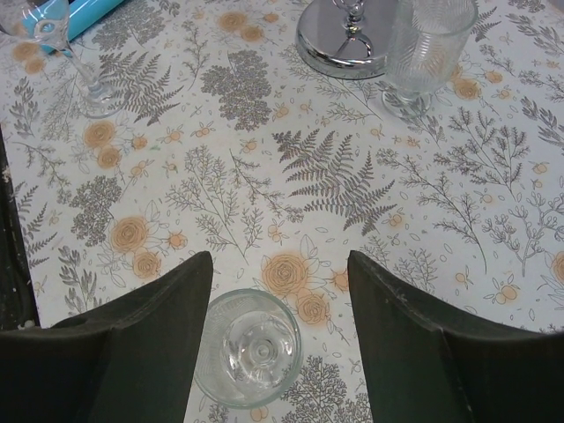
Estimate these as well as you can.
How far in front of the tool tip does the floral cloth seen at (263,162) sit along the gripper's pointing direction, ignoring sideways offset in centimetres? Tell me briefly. Still 21.0cm.
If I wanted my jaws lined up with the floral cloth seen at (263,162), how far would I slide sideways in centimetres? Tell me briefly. About 2.1cm to the left, I think.
